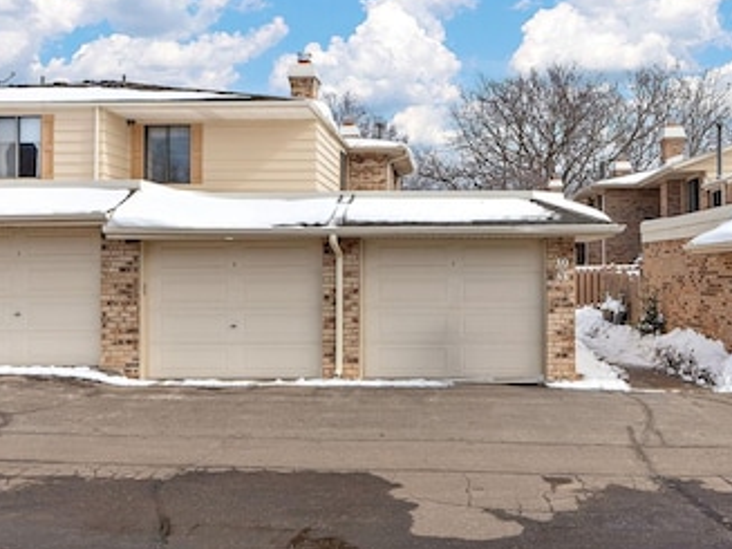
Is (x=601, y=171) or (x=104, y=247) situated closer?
(x=104, y=247)

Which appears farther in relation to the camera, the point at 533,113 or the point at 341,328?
the point at 533,113

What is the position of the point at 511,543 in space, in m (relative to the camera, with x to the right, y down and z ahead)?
(1.01, 1.84, 5.43)

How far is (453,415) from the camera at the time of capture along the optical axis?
990 centimetres

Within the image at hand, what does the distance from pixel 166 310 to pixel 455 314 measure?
4.64 metres

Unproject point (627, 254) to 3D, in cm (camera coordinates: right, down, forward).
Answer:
(1071, -83, 3118)

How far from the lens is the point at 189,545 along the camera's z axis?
5509 millimetres

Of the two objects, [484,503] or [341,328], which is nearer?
[484,503]

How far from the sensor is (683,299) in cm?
1595

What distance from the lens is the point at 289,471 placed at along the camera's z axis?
7.41 m

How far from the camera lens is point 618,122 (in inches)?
1623

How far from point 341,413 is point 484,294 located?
11.2 feet

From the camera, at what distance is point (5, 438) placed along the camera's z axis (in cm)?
886

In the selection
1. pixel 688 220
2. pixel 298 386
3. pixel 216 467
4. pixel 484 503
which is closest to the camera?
pixel 484 503

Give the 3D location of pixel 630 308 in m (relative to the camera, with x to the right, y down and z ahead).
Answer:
(6.87, 0.87, 19.89)

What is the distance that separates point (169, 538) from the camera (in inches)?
223

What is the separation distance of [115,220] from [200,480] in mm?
6368

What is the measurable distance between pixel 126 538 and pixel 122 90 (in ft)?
46.3

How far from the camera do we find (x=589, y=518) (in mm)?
5918

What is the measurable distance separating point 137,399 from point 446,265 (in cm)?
494

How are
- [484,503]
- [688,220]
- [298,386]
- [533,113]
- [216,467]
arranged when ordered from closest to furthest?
[484,503], [216,467], [298,386], [688,220], [533,113]

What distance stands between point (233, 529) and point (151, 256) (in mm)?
7799

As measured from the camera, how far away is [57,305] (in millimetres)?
13355
